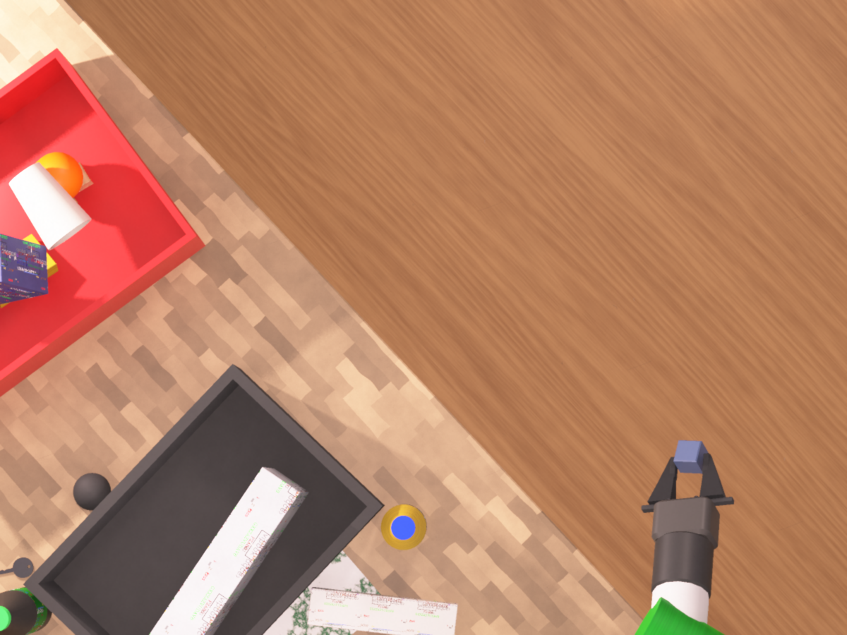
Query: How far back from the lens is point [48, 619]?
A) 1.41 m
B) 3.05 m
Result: B) 3.05 m
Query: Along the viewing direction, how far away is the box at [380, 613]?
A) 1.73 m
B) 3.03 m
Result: B) 3.03 m
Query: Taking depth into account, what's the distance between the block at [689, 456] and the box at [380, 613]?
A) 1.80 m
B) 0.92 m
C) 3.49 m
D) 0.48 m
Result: D) 0.48 m
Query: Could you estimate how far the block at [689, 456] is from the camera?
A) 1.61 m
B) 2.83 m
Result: B) 2.83 m
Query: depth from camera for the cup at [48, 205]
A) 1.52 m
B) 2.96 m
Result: B) 2.96 m
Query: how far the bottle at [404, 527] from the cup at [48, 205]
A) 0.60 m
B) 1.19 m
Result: A) 0.60 m
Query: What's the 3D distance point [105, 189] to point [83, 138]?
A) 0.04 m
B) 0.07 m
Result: B) 0.07 m
